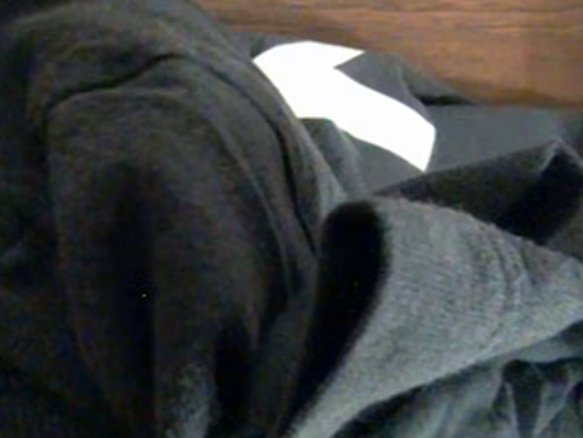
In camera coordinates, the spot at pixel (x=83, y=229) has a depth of 11 cm.
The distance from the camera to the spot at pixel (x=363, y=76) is 20 cm.
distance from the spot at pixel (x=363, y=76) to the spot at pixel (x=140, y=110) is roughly 10 cm
